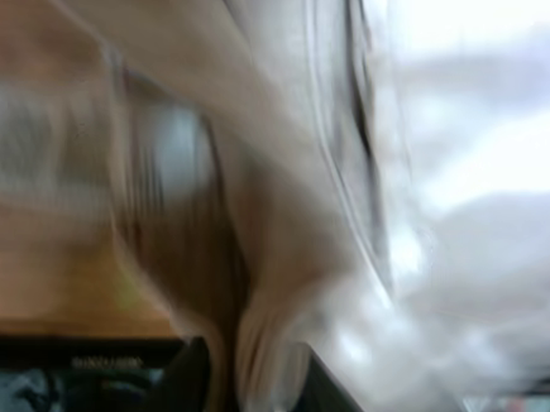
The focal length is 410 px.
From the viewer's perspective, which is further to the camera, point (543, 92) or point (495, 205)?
point (495, 205)

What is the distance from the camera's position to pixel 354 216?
232 millimetres

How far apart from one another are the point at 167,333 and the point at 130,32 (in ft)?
0.677

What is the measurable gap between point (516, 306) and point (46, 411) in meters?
0.330

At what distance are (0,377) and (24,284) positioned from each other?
74mm

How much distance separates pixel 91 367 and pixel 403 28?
0.269 meters

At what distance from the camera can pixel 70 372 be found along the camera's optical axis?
26.2 cm

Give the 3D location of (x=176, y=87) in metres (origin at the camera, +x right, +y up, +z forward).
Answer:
(-0.044, 0.052, 0.181)

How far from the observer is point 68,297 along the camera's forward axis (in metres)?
0.259

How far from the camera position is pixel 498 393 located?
1.118ft

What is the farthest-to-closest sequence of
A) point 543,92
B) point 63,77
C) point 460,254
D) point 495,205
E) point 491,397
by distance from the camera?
point 491,397 > point 460,254 > point 495,205 > point 543,92 > point 63,77

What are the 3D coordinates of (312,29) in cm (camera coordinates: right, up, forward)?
(1.5, 7.2, 17.0)

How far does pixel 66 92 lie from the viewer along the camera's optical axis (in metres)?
0.178

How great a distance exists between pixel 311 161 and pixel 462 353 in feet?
0.711

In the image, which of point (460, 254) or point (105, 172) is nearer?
point (105, 172)

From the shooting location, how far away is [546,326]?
12.28 inches

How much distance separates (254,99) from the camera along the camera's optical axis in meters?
0.187

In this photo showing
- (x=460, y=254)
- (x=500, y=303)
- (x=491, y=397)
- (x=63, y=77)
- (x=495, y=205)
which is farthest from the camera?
(x=491, y=397)

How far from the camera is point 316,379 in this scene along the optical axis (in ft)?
0.238

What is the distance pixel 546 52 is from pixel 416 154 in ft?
0.222

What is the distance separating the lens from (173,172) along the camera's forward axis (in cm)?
20.8

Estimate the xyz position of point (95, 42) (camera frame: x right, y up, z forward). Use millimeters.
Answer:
(-75, 68, 167)

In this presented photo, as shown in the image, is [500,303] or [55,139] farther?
[500,303]
